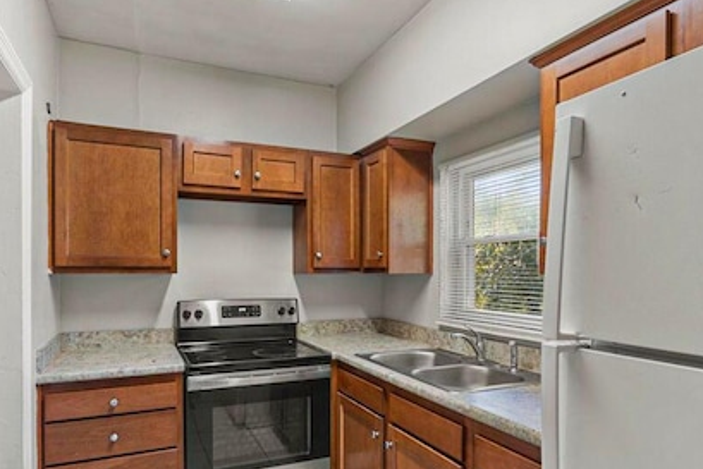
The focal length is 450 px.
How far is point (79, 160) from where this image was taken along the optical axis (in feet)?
7.44

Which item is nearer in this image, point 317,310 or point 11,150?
point 11,150

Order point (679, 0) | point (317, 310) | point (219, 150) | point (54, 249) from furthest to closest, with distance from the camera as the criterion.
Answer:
point (317, 310) > point (219, 150) > point (54, 249) > point (679, 0)

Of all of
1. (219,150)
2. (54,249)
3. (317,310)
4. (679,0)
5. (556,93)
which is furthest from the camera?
(317,310)

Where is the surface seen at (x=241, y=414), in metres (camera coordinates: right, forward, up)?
(-0.56, 2.20, -0.92)

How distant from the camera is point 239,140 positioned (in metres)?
3.04

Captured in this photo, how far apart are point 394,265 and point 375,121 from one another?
34.6 inches

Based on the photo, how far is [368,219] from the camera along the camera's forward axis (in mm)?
2875

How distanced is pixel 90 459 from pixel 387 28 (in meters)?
2.61

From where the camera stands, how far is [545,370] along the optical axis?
2.99 ft

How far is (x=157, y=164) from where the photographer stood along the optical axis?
244cm

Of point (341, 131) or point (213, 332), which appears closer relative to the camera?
point (213, 332)

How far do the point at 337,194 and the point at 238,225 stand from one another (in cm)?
69

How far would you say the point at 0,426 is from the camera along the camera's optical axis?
155 cm

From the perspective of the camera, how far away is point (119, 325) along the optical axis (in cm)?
260

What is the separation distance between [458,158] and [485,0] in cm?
90

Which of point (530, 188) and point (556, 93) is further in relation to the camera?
point (530, 188)

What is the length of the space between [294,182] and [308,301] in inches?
33.2

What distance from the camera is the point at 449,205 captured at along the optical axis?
282 cm

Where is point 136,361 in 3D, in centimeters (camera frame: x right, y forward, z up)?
(-105, 209, -62)

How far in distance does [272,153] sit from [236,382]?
1.36 m

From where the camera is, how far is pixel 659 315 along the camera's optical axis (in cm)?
74

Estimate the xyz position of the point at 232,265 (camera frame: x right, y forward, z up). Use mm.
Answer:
(-791, 2927, -213)
